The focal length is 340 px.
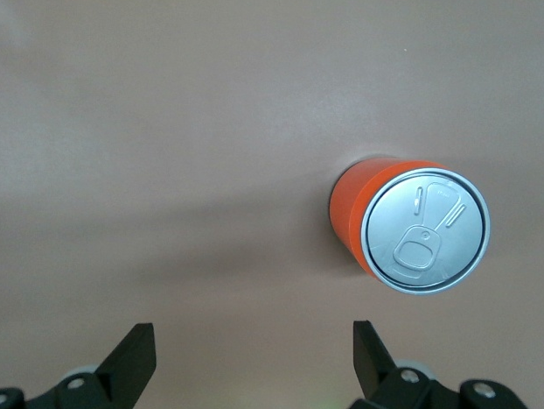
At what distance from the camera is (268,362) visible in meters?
0.68

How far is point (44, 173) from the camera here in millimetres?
626

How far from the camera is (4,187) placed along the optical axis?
631mm

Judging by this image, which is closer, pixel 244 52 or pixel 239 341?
pixel 244 52

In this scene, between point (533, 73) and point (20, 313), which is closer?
point (533, 73)

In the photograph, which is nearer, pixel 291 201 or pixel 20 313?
pixel 291 201

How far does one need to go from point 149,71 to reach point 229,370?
59.2 centimetres

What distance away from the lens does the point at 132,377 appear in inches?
5.03

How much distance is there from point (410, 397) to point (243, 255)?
55.6 cm

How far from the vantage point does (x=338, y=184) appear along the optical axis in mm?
598

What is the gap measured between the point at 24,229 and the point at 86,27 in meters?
0.39

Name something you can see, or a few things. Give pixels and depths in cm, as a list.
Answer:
- orange can [405, 228]: 42.8 cm

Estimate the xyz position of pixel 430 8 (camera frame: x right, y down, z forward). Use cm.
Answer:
(27.2, -33.6, 57.0)

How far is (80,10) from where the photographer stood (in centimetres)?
57.8

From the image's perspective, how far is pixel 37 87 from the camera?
0.60 metres

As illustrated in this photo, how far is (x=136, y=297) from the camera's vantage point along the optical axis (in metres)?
0.66

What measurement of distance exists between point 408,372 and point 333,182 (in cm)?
53.0

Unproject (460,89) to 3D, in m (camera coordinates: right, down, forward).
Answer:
(0.335, -0.204, 0.591)
